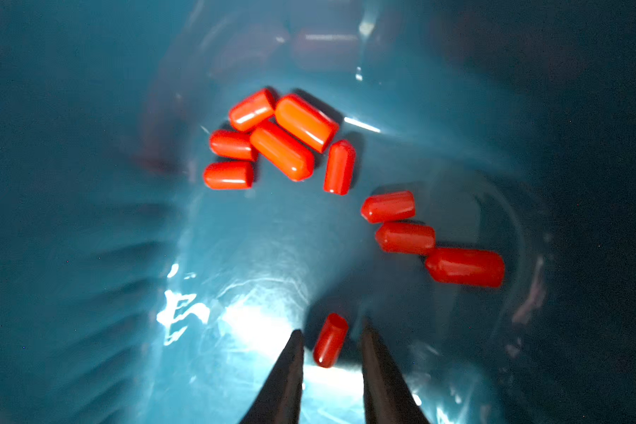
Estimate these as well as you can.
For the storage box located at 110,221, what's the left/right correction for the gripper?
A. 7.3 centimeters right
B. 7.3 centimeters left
B
